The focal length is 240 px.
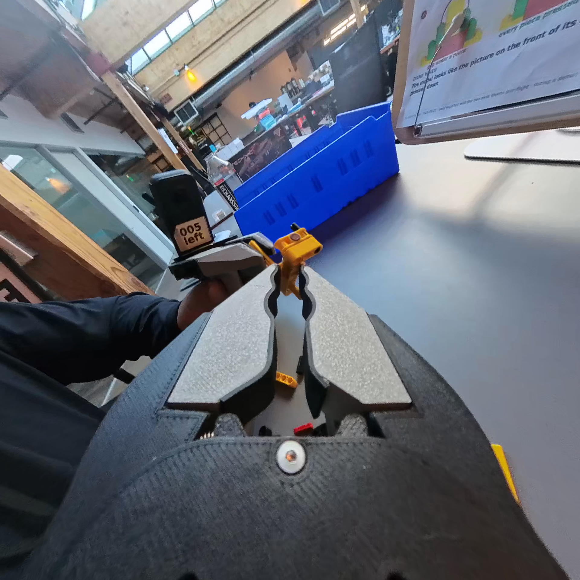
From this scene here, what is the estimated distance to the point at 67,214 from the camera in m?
3.550

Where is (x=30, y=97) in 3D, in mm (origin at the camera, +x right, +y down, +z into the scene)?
(-3957, -2942, 3717)

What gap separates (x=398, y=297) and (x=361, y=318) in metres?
0.153

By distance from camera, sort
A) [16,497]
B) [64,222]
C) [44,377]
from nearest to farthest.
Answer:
[16,497], [44,377], [64,222]

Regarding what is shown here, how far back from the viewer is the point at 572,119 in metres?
0.176

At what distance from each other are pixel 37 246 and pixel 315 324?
1.153 meters

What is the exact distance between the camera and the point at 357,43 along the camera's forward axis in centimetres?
127.7

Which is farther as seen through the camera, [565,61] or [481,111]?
[481,111]

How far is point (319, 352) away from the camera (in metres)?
0.079

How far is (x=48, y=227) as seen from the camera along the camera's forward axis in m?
0.843

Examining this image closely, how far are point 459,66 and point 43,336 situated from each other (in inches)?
22.88

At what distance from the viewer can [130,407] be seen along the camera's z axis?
0.205ft

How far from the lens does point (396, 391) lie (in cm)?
6.7

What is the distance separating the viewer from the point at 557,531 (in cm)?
10.0

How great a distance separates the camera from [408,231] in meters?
0.288

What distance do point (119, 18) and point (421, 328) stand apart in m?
6.149

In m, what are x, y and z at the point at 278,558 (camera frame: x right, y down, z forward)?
(-0.002, 0.042, 0.038)

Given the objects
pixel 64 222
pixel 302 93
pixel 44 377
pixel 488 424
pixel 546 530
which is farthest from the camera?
pixel 302 93

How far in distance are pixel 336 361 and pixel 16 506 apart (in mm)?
334

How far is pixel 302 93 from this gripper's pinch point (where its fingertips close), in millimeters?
6247

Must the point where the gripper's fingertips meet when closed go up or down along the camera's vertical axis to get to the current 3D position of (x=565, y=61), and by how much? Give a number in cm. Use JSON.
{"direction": "up", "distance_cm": 15.1}

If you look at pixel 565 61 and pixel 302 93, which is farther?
pixel 302 93

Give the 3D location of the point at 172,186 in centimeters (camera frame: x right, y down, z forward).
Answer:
(-12.1, -10.7, 25.1)

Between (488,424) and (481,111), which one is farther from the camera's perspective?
(481,111)

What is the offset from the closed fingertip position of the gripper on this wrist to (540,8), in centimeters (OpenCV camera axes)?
(19.0, -20.0, 3.2)

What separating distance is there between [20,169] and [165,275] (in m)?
2.181

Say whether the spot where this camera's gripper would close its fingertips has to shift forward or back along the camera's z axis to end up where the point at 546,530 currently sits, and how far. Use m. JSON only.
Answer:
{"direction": "back", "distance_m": 0.052}
